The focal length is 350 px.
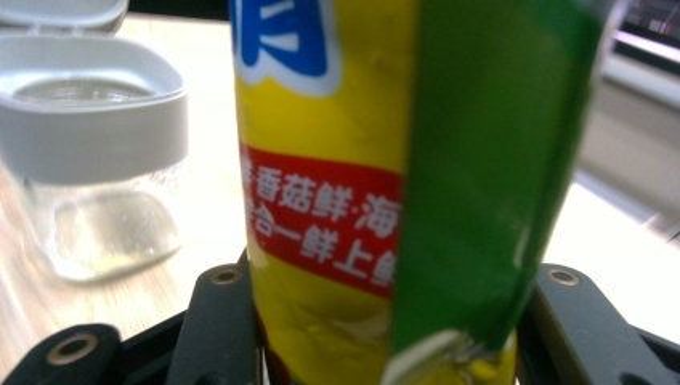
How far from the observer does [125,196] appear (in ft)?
0.681

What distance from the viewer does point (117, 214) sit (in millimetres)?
205

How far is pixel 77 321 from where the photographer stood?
169 mm

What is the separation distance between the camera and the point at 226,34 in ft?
1.840

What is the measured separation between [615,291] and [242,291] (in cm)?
34.4

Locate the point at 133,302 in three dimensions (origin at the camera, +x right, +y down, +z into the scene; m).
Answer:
(-0.109, 0.059, 0.184)

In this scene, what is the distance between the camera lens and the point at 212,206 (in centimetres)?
25.5

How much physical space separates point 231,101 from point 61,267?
0.817ft

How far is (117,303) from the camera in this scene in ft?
0.593

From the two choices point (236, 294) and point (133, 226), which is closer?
point (236, 294)

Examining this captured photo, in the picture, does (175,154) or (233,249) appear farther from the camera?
(233,249)

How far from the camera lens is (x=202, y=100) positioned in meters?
0.375

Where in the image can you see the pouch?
[337, 161]

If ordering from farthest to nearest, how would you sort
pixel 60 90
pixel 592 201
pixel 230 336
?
pixel 592 201, pixel 60 90, pixel 230 336

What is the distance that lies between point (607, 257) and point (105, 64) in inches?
16.99

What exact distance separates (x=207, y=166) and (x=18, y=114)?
0.543 ft

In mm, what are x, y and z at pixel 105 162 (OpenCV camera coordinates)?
(-98, -12, 145)

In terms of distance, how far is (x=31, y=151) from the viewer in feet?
0.439
